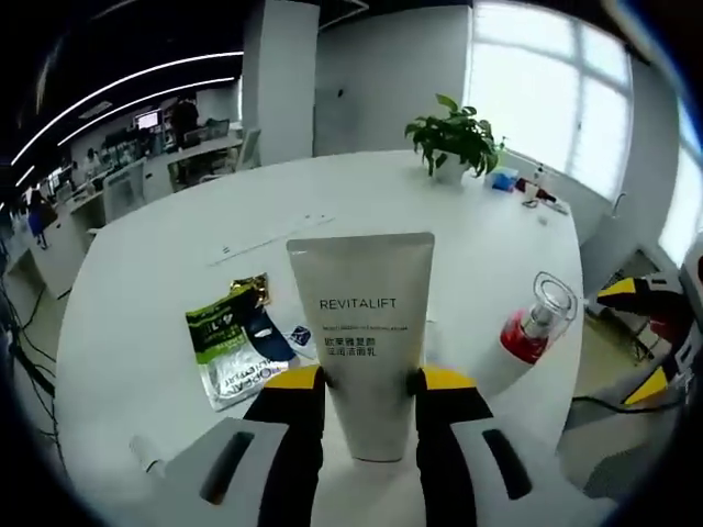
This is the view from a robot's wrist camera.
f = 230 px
The point at 310,191 — depth? Tell me briefly.
That's 65 cm.

farther from camera: the point at 531,223 or the point at 247,109? Tell me briefly.
The point at 247,109, it's more distant.

please estimate depth for the point at 271,239
Tell me briefly.
Around 44 cm.

